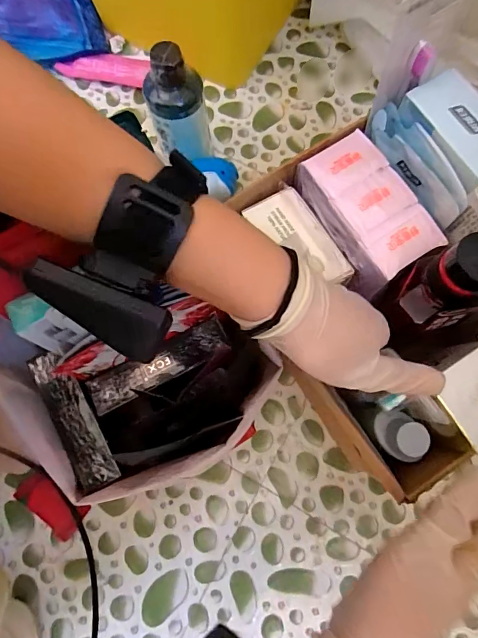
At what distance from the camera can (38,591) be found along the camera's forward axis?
39.7 cm

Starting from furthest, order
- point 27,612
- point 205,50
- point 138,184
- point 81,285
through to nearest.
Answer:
point 205,50 → point 27,612 → point 81,285 → point 138,184

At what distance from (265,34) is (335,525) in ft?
2.093

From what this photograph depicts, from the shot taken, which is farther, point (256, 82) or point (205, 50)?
point (205, 50)

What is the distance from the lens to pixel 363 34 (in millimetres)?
512

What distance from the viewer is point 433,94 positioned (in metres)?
0.300

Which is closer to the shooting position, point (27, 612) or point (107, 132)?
point (107, 132)

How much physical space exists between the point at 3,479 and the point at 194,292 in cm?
33.2

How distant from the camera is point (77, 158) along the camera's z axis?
18.9cm

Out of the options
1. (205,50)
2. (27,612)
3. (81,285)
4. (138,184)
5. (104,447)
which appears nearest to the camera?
(138,184)

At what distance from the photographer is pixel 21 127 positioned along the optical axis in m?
0.179

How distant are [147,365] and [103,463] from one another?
0.244ft

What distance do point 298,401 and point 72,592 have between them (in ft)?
0.877

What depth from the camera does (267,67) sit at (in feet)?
1.749

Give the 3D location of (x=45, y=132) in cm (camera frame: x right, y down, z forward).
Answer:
(-8.3, -8.1, 18.2)

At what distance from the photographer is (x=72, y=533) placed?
40.5 cm

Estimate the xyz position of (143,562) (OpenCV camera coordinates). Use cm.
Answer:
(-8.7, 22.3, 39.8)

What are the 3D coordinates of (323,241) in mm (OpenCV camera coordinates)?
(68, -62, 332)

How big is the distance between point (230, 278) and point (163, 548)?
1.028 ft

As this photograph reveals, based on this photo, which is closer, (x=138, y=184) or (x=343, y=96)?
(x=138, y=184)

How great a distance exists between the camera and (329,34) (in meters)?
0.537

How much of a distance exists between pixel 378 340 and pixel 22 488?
0.364 meters

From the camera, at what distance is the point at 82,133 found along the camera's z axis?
7.28 inches
